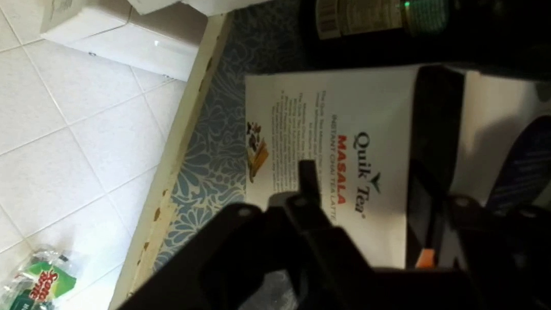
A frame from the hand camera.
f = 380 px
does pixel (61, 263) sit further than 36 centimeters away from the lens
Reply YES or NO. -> YES.
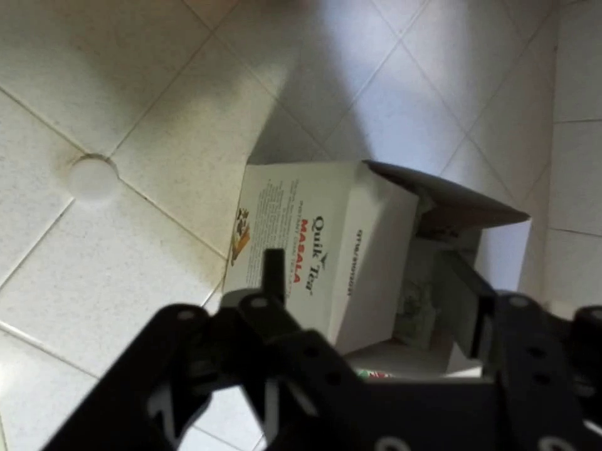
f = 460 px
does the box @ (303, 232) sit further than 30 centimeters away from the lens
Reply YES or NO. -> NO.
